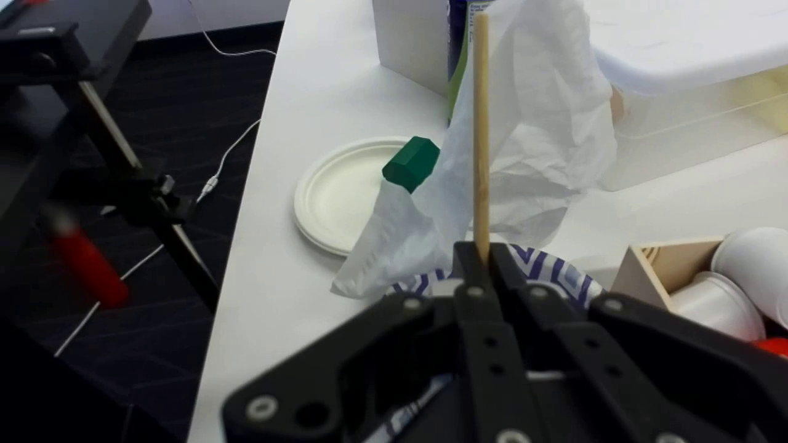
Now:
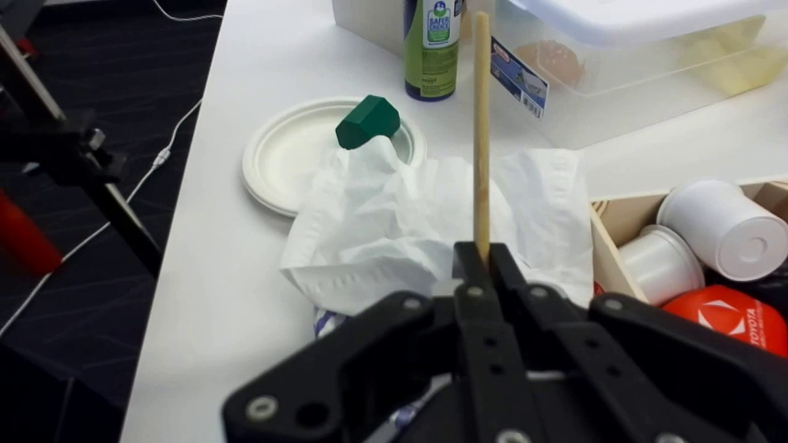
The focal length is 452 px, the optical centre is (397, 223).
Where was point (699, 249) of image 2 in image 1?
[757, 299]
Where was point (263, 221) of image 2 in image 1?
[314, 259]
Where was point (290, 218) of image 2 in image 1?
[340, 256]
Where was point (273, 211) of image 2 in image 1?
[323, 250]
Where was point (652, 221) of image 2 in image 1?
[706, 268]
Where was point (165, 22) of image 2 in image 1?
[216, 57]
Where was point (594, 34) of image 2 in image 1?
[641, 80]
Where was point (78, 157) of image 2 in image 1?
[150, 201]
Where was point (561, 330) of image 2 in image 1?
on the gripper
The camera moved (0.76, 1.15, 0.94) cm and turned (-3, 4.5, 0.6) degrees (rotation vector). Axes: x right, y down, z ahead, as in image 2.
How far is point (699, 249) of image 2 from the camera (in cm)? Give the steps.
Same point in image 1: (757, 299)
Lens distortion: small
Without the rotation = (757, 299) rotated by (3, -4.5, -0.6) degrees = (701, 268)
Parallax in y = 268 - 249 = 19 px
Pixels from centre = 268 - 223 = 45 px
Depth = (focal length · move down - pixels from centre · move ahead) / parallax = (452 · 1.15 - 45 · 0.94) / 19 = (519.8 - 42.3) / 19 = 477.5 / 19 = 25.1 cm
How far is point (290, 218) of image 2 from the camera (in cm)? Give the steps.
Same point in image 1: (340, 256)
Lens distortion: small
Without the rotation = (340, 256) rotated by (3, -4.5, -0.6) degrees = (304, 233)
Parallax in y = 233 - 218 = 15 px
Pixels from centre = 233 - 223 = 10 px
Depth = (focal length · move down - pixels from centre · move ahead) / parallax = (452 · 1.15 - 10 · 0.94) / 15 = (519.8 - 9.4) / 15 = 510.4 / 15 = 34.0 cm
